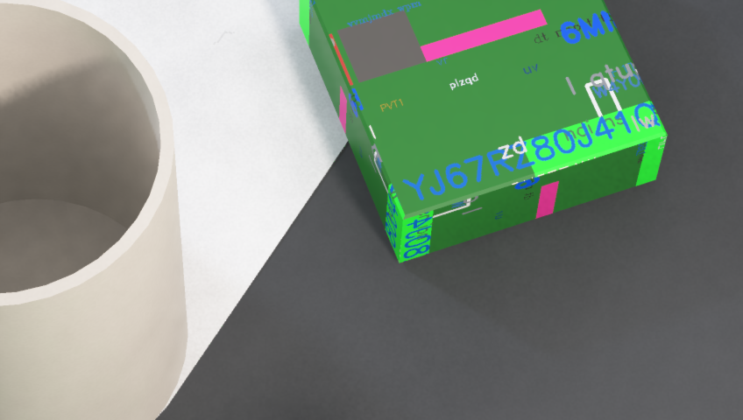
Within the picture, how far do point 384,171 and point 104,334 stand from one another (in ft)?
0.340

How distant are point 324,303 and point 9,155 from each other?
0.090 meters

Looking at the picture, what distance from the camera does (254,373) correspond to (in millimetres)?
719

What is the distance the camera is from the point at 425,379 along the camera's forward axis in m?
0.719

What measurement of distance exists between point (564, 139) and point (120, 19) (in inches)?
5.11

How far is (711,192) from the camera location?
0.746 meters

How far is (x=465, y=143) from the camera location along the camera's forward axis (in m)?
0.720

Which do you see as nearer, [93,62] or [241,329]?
[93,62]

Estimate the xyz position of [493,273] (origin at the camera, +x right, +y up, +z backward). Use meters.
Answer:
(0.032, -0.017, -0.733)

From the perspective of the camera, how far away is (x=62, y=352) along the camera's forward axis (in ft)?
2.100

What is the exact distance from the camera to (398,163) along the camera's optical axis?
28.20 inches

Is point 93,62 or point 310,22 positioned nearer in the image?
point 93,62

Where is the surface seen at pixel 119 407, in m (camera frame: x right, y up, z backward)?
(-0.061, -0.048, -0.685)

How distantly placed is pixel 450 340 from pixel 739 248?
81 millimetres

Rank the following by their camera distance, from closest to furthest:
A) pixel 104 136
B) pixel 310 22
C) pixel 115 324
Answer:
pixel 115 324 → pixel 104 136 → pixel 310 22

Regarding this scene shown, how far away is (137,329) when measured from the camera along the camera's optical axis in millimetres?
657

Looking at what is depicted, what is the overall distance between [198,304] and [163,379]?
0.111ft

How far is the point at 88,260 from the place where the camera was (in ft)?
2.384

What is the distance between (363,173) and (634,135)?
0.073 metres

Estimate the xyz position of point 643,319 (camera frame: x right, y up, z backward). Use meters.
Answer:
(0.070, -0.028, -0.729)

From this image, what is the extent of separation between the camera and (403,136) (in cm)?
72.0

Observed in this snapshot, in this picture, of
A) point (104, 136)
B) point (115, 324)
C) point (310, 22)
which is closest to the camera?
point (115, 324)
